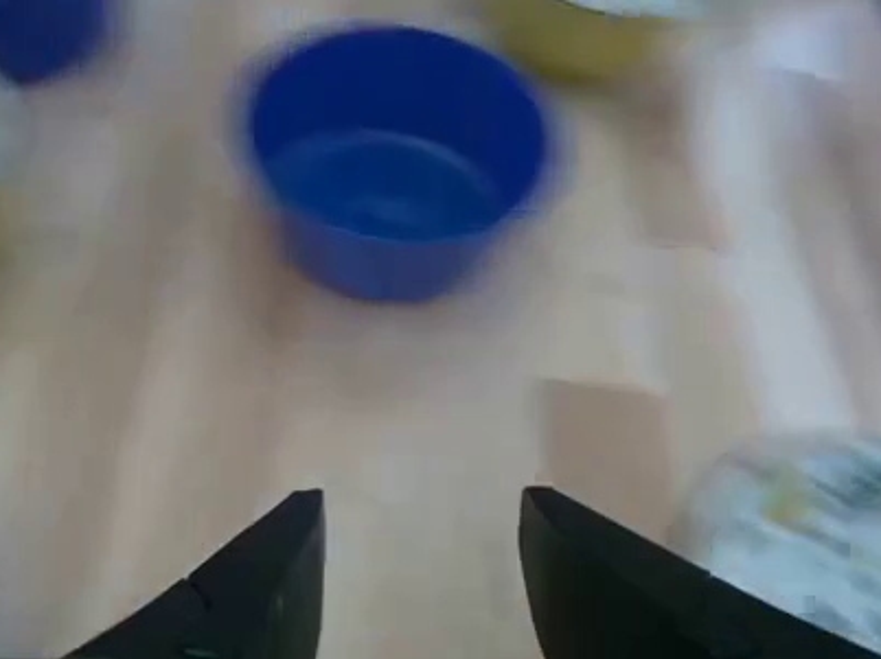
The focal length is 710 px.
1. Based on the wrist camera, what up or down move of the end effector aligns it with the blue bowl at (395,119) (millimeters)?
66 mm up
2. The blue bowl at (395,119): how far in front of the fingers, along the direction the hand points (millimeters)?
230 mm
